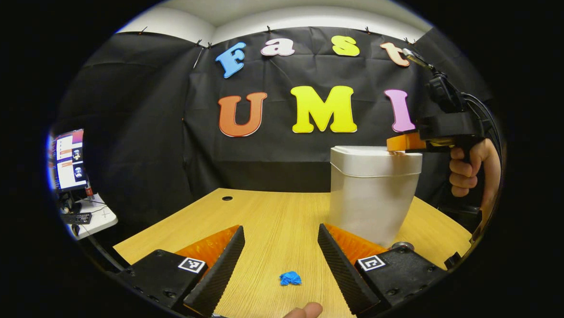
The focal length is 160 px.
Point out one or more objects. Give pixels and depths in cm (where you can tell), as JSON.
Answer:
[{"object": "small blue crumpled paper", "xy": [290, 278], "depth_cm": 20.0}, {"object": "wooden table", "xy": [275, 218], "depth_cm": 49.5}, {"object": "small white side table", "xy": [95, 221]}, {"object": "monitor", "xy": [67, 158]}, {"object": "white garbage bin", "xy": [372, 199], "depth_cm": 25.4}]

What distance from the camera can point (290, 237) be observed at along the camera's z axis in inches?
15.07

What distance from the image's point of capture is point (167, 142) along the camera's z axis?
692 mm

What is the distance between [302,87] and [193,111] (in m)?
0.659

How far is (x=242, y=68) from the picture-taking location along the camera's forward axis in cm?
78.1

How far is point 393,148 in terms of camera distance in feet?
0.720

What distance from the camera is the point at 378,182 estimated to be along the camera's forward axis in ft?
0.803

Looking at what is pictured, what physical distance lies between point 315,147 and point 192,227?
26.27 inches

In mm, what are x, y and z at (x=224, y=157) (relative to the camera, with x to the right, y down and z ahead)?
(-323, -11, 815)

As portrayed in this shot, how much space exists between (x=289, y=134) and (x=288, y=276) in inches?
27.00

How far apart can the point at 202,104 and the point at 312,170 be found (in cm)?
77.1

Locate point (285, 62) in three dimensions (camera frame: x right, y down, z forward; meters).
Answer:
(0.017, -0.653, 0.740)

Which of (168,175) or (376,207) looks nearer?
(376,207)

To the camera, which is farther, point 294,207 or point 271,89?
point 271,89

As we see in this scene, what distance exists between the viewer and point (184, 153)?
2.628 ft

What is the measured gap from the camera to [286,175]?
77.2 cm

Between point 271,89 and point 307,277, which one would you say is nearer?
point 307,277

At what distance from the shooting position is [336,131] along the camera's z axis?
2.405 feet
